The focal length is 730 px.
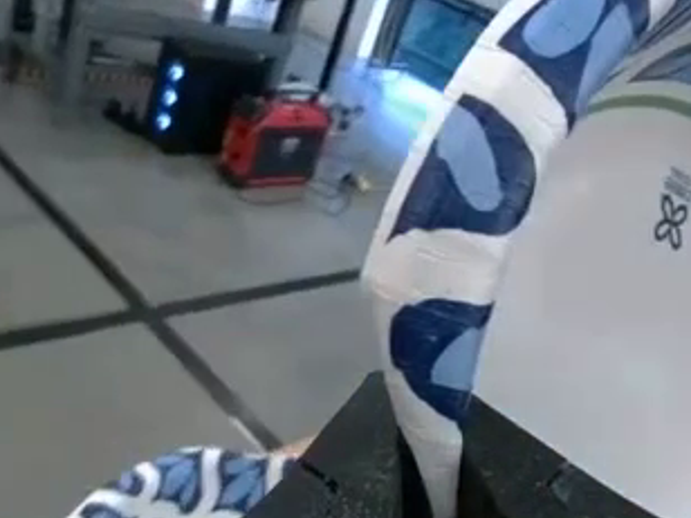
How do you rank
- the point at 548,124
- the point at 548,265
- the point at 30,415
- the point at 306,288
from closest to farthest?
1. the point at 548,124
2. the point at 548,265
3. the point at 30,415
4. the point at 306,288

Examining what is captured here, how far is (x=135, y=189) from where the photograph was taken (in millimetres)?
3093

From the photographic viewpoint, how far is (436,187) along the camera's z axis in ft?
0.268

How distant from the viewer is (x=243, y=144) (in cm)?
345.3

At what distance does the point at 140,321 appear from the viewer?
2271 mm

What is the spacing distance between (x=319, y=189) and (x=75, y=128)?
1239 millimetres

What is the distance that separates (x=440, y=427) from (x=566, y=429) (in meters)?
0.067

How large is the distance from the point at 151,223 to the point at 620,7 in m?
2.898

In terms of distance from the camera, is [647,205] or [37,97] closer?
[647,205]

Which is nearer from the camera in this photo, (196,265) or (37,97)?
(196,265)

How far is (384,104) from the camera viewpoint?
496.9cm

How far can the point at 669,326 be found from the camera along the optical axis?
15.6 centimetres

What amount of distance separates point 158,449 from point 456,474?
186.4 cm

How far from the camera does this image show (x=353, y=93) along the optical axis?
15.169 feet

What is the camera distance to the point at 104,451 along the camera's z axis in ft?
5.742

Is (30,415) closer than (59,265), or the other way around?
(30,415)

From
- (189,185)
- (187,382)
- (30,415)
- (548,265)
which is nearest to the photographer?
(548,265)

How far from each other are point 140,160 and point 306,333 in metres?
1.363

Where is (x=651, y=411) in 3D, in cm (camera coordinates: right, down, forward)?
(6.5, 3.3, 15.4)

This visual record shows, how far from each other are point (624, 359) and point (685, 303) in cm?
2.2

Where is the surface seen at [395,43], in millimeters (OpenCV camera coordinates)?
(337, -1446, 4934)

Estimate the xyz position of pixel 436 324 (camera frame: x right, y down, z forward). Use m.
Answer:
(0.010, 0.007, 0.081)

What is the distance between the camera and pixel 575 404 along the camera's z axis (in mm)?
141
